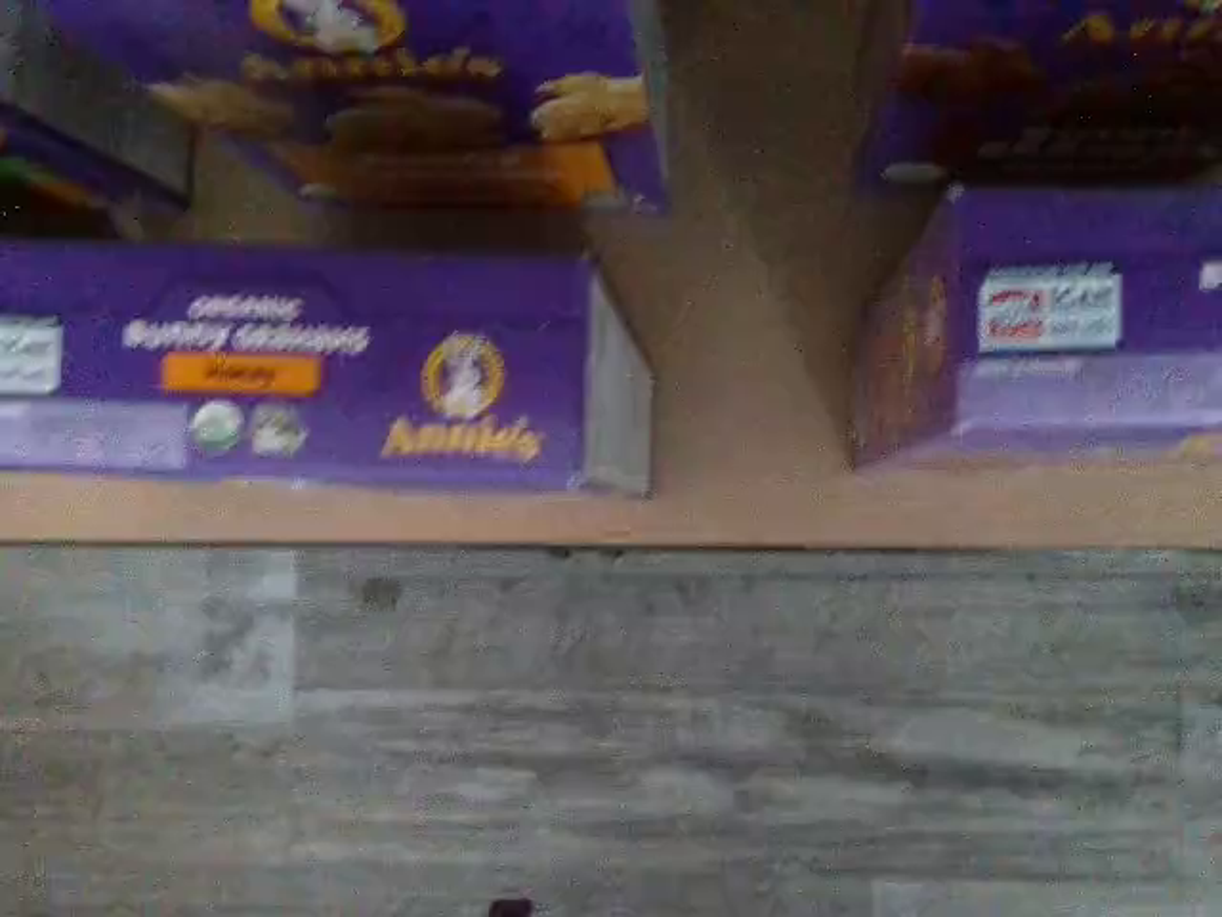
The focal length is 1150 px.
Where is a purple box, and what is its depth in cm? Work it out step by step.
Location: (201, 363)
Opposite edges: (320, 480), (328, 253)
Apparent span = √((328 - 320)² + (480 - 253)²) = 227 px
Actual span ≈ 4.6 cm
Distance = focal length × actual span / apparent span = 1150 × 4.6 / 227 = 23.3 cm
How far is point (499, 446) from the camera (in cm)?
23.0
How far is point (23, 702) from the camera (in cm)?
52.0
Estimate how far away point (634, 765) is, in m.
0.493
